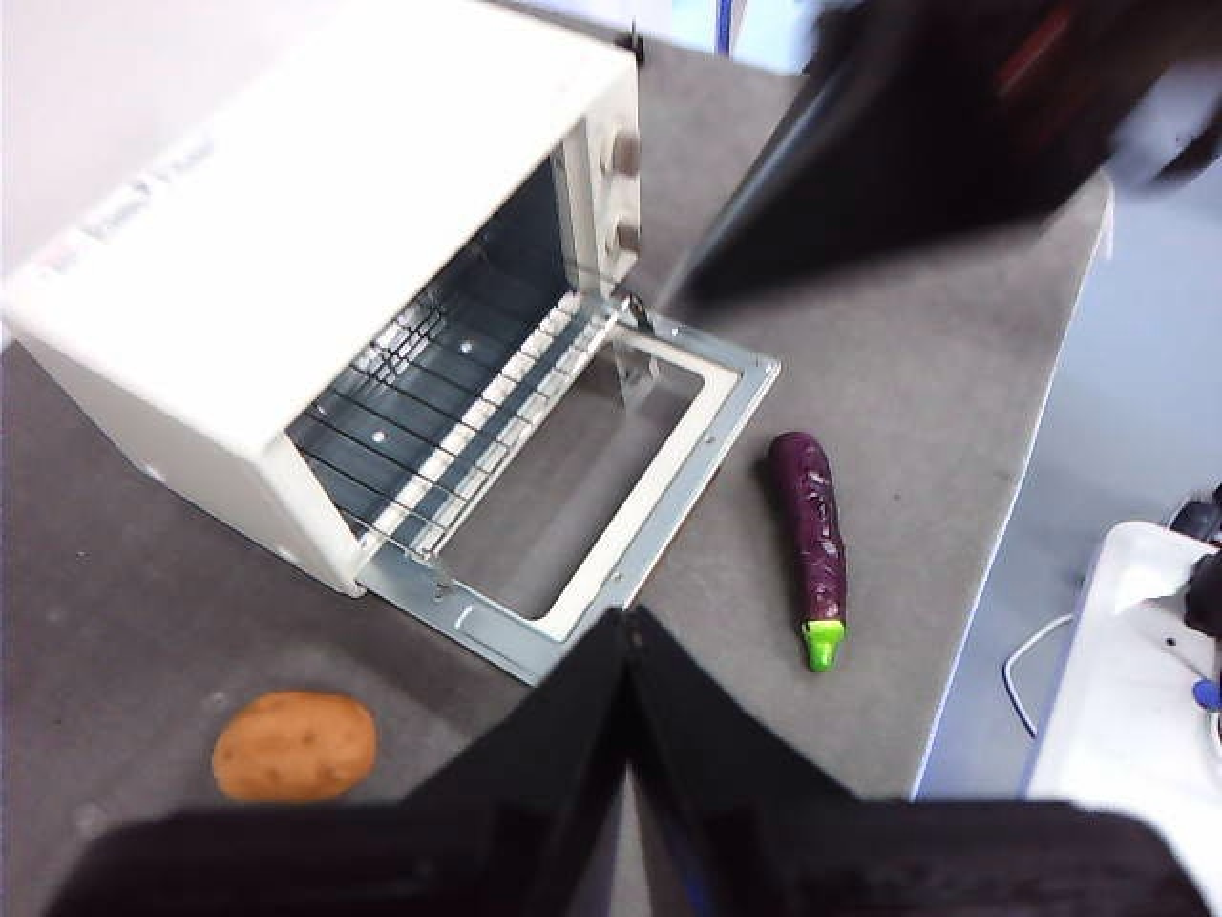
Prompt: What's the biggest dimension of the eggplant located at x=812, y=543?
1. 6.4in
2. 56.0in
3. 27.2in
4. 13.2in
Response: 1

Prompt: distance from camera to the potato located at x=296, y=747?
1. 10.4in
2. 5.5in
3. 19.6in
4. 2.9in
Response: 3

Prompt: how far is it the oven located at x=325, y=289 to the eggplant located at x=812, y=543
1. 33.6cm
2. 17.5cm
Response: 1

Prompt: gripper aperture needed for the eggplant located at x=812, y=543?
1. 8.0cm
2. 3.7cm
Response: 2

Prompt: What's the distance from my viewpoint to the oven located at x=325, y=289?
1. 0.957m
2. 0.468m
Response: 2

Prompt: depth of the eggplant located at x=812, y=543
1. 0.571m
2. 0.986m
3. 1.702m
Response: 1

